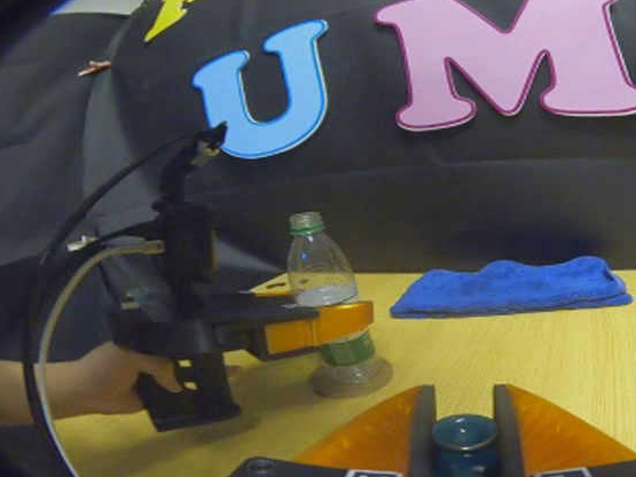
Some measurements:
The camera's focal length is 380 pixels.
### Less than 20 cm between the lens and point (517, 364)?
No.

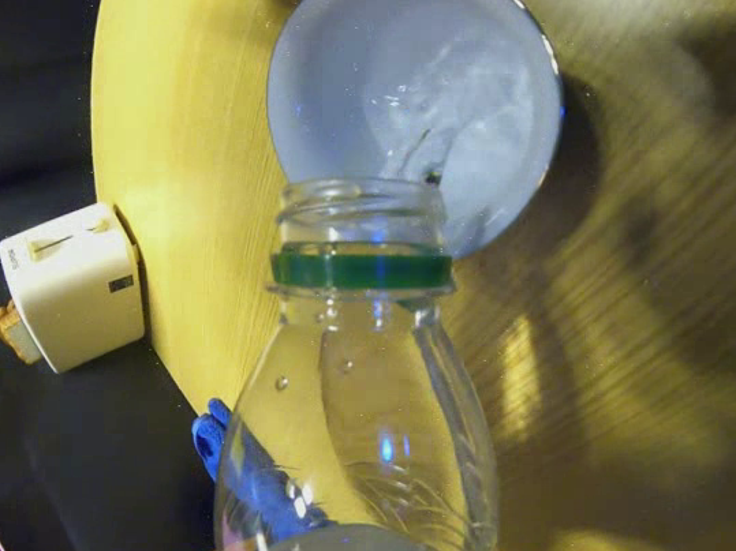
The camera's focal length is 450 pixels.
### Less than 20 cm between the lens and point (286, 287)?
Yes.

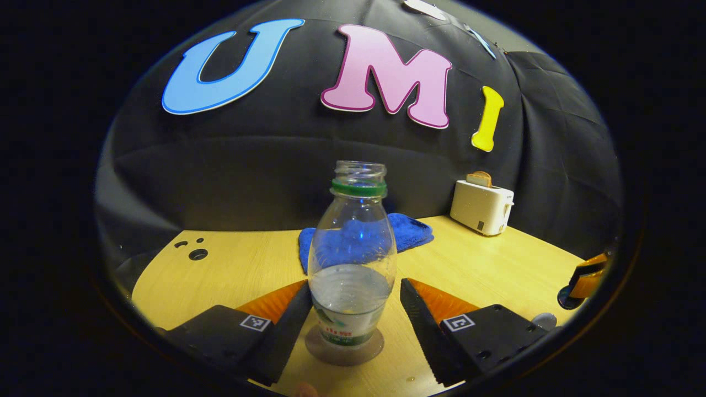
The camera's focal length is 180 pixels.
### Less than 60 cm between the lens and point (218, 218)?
Yes.

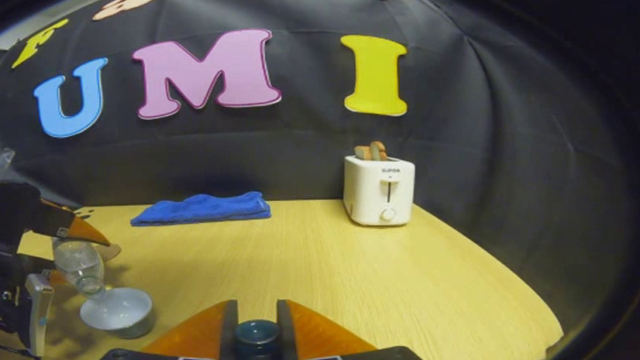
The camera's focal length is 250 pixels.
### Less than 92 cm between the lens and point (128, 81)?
Yes.

